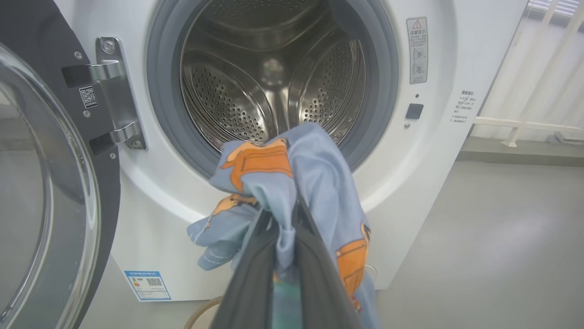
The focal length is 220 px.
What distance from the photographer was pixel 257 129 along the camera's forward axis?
1.382 ft

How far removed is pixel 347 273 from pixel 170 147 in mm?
301

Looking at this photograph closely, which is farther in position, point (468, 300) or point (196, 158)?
point (468, 300)

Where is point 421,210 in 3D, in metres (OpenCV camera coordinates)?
(0.237, 0.062, 0.406)

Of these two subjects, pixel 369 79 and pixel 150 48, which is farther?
pixel 369 79

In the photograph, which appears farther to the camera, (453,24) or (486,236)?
(486,236)

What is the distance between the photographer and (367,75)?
30.7 centimetres

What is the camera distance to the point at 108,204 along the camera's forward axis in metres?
0.251

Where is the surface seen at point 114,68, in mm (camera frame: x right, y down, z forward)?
(-200, -122, 242)

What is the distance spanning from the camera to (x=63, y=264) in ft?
0.540

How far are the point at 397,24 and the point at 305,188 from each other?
0.907ft

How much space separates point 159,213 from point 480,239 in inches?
38.32

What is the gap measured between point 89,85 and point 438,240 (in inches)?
36.43

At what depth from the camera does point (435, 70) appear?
292mm

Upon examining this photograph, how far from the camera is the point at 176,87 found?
0.932ft

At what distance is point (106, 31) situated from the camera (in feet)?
0.761

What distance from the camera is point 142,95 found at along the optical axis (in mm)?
272

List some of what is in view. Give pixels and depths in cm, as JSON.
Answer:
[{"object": "washing machine door", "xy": [50, 192], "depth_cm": 17.3}]
